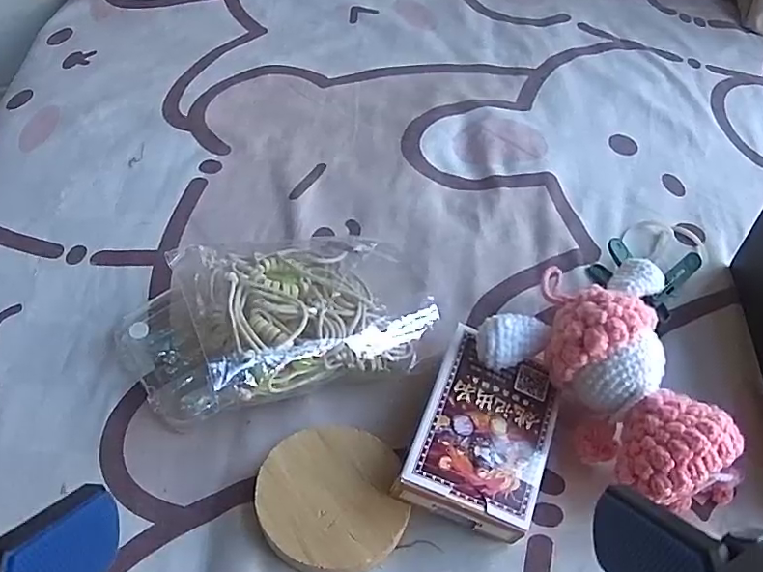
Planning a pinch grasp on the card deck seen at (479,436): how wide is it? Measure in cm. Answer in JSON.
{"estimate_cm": 5.9}
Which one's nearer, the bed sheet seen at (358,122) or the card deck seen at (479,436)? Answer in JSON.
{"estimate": "card deck"}
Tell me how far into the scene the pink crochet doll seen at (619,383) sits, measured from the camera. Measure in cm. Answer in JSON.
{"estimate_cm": 29.3}
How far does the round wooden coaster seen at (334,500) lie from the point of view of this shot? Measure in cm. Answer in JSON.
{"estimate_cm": 30.1}
